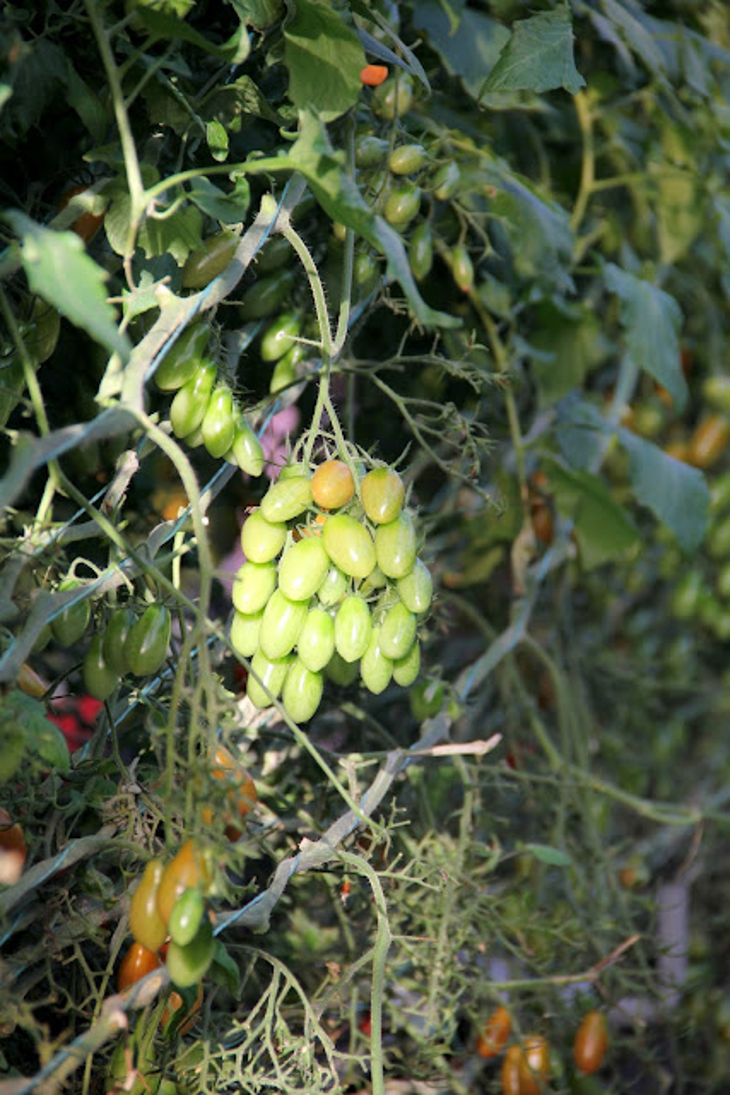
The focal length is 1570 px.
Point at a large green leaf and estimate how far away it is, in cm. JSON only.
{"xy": [650, 329], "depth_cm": 99.8}
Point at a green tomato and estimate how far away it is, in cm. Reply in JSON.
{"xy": [192, 401], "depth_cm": 73.1}
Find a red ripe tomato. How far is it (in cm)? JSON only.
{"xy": [590, 1042], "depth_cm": 93.7}
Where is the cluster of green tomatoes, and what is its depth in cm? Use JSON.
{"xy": [330, 585], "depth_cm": 71.4}
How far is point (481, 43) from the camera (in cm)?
90.5
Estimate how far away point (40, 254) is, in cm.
58.8
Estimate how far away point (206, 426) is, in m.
0.735
